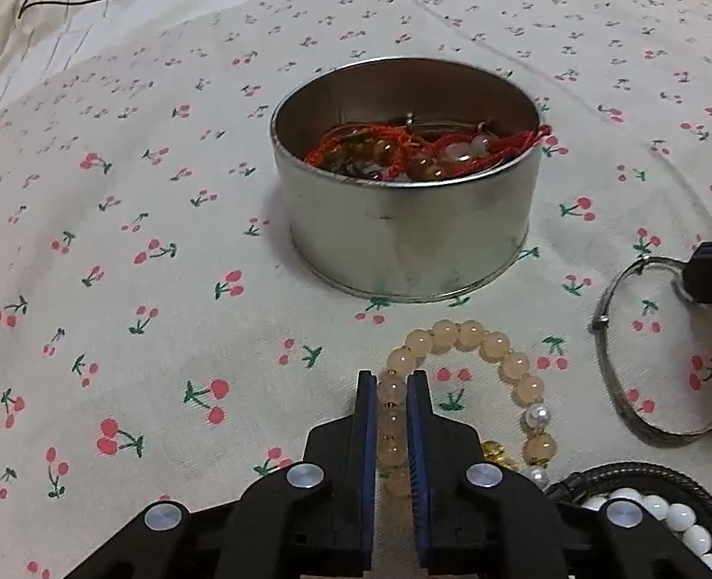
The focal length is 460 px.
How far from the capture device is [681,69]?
8.27 inches

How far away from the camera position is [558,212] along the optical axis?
169mm

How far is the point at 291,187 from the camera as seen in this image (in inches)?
5.67

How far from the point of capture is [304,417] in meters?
0.132

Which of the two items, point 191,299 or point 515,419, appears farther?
point 191,299

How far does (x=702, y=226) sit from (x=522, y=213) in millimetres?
86

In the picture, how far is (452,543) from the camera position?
2.62 inches

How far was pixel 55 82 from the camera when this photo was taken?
0.345 metres

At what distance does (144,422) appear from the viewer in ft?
0.447

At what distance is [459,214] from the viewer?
12.9cm

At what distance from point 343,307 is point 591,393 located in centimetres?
8.5

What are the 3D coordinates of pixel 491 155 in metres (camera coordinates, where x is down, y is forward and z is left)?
(-0.052, 0.169, -0.053)

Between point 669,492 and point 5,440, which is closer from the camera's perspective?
point 669,492

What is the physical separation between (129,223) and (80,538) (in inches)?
5.34

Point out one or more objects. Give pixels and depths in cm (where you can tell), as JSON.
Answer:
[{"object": "round metal tin", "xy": [409, 239], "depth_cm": 13.5}, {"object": "white bead bracelet", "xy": [677, 521]}, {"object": "silver bangle", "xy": [671, 372]}, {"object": "peach bead bracelet", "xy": [496, 350]}]

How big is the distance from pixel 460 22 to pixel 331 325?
0.841 feet

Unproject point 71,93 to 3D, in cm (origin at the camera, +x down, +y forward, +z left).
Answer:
(-16.5, 31.6, 24.9)

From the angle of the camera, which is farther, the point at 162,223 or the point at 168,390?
the point at 162,223
